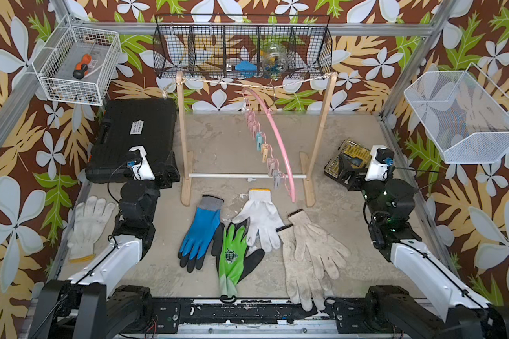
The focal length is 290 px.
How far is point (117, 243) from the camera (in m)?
0.592
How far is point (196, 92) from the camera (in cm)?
119.7
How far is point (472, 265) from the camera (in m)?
0.808
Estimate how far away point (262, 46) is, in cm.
98.4
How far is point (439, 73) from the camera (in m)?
0.953
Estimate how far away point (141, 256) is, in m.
0.632
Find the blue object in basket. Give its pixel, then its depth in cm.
(248, 70), 95.6 cm
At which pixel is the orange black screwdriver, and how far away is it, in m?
(82, 69), 0.813 m
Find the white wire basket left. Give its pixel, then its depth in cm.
(78, 64), 82.5 cm
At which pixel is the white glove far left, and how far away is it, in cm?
(91, 216), 93.6 cm
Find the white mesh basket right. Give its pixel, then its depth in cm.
(467, 119), 82.8 cm
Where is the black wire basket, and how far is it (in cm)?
(226, 47), 99.3 cm
